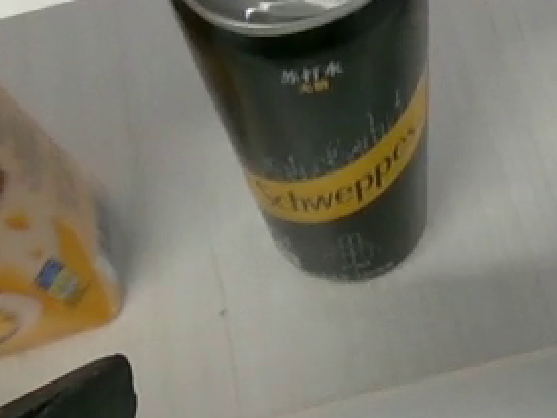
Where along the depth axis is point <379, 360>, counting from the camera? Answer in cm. 27.2 cm
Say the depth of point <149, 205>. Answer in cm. 31.5 cm
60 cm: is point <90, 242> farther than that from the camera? No
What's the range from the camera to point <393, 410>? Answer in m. 0.326 m
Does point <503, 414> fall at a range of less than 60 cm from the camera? Yes
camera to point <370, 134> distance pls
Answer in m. 0.195 m
